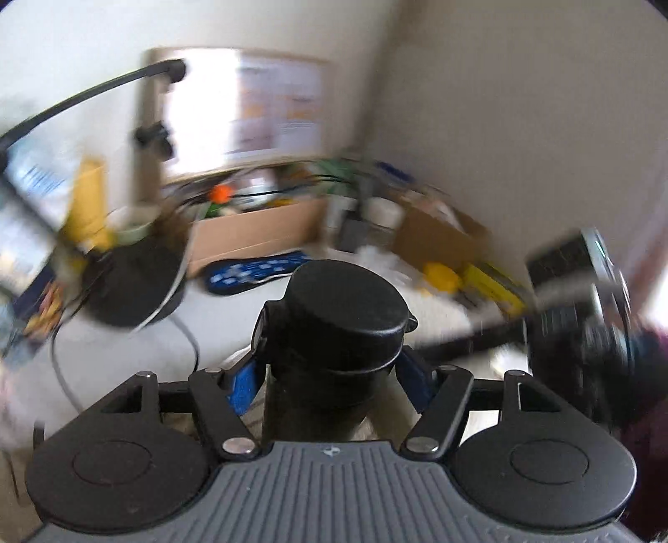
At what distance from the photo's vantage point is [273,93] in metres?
0.498

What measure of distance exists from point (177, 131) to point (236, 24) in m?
0.215

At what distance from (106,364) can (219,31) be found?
51.3 centimetres

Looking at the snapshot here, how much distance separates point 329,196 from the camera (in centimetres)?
56.2

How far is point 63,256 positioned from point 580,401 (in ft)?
2.150

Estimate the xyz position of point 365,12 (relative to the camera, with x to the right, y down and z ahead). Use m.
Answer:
(0.079, -0.603, 0.519)

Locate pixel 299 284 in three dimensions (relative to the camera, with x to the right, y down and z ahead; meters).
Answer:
(-0.011, 0.002, 0.116)

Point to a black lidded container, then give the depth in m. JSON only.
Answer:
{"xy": [334, 333], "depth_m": 0.101}

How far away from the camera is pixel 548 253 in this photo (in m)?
0.223

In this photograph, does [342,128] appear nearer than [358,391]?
No

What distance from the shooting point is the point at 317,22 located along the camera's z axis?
473 millimetres

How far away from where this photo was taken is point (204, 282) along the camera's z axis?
1.345 ft

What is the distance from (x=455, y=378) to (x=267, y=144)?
54.9 cm

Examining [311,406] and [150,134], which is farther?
[150,134]

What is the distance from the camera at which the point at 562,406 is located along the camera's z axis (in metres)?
0.062

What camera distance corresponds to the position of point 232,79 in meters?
0.430

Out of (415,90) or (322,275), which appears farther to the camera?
(415,90)

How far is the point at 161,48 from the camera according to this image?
31.4 cm
